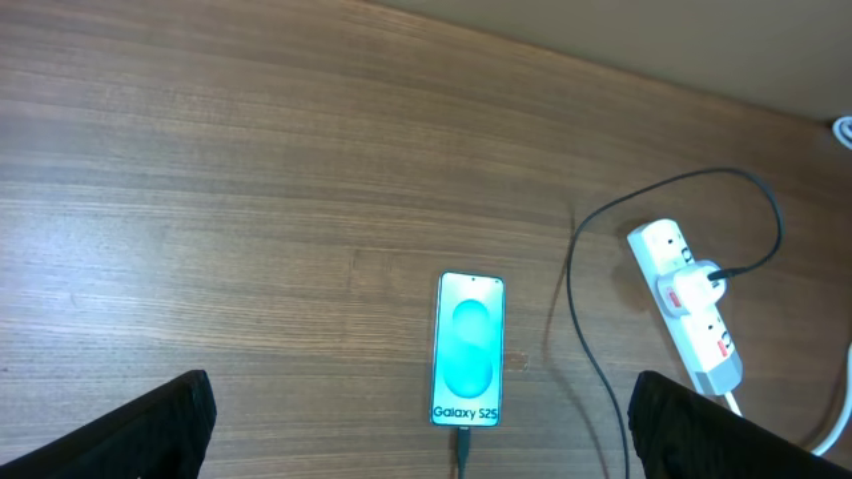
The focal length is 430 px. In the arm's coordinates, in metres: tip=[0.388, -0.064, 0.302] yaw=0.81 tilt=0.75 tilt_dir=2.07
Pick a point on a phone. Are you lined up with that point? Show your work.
Phone: pixel (471, 294)
Going straight down, the gripper lands at: (327, 358)
Offset right in the picture ~ 0.139 m
Offset up in the picture ~ 0.063 m
Picture right, in the arm's axes = (cos(yaw), sin(yaw)) = (cos(0.81), sin(0.81)) = (0.689, 0.724)
Picture up, in the arm's axes = (-sin(yaw), cos(yaw)) = (-0.724, 0.689)
Move = offset right * picture right + offset up * picture up = 0.139 * (0.689, 0.724) + 0.063 * (-0.724, 0.689) = (0.050, 0.144) m
New position = tip + move = (0.388, -0.064) + (0.050, 0.144) = (0.438, 0.080) m
Distance to move = sqrt(0.050**2 + 0.144**2) = 0.152 m
Lined up (within 0.02 m)? 0.152 >= 0.02, so no
